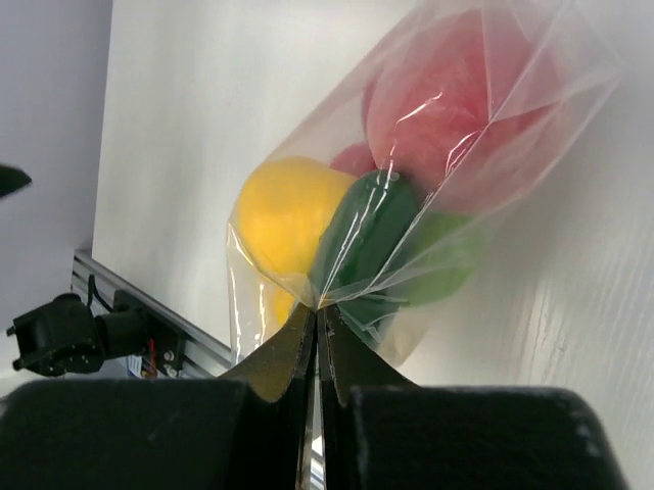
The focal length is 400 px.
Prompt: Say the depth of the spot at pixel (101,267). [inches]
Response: 27 inches.

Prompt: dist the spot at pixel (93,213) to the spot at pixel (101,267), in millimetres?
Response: 141 millimetres.

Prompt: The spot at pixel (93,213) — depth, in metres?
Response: 0.77 metres.

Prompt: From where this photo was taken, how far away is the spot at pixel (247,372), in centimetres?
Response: 8 centimetres.

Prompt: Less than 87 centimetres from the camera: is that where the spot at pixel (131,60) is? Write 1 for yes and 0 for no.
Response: 1

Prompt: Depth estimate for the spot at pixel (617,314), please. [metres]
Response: 0.23 metres.

